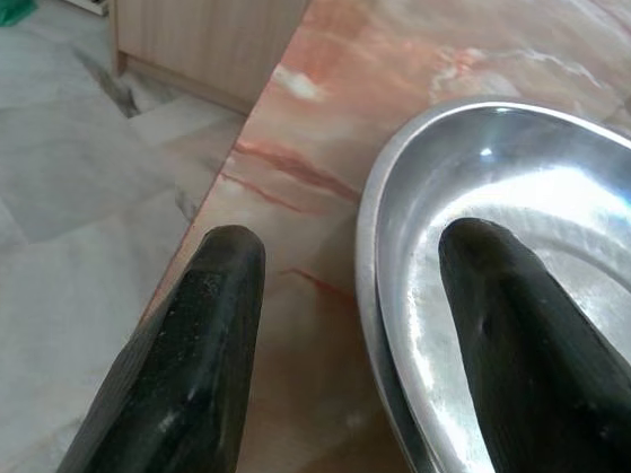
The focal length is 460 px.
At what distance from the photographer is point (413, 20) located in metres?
0.26

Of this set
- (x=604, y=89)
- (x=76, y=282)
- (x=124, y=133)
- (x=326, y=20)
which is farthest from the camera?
(x=124, y=133)

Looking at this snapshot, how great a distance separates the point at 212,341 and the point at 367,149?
0.13 metres

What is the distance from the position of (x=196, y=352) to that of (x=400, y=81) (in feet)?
0.61

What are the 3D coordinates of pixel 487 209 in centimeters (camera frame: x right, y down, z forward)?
(6.7, -1.1, 17.8)

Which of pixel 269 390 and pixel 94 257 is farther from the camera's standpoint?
pixel 94 257

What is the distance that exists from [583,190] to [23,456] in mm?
821

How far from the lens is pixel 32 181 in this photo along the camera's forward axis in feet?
3.15

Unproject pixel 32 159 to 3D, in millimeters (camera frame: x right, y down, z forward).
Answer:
(-610, -166, 987)

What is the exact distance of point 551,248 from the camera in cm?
18.3

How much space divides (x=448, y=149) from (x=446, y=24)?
14.6cm

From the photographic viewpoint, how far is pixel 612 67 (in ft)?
1.05

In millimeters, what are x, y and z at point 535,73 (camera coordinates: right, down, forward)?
(132, -98, 269)

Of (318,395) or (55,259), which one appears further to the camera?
(55,259)

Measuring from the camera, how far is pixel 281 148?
0.552ft

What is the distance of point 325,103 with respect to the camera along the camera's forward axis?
0.19 m

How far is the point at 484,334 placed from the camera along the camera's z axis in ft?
0.26

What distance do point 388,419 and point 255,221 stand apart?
72 mm

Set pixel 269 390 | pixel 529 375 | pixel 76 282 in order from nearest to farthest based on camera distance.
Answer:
pixel 529 375
pixel 269 390
pixel 76 282

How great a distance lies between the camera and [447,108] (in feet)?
0.51

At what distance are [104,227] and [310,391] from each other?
0.94 metres

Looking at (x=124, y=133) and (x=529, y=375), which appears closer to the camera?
(x=529, y=375)

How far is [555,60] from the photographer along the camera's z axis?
29.2 centimetres
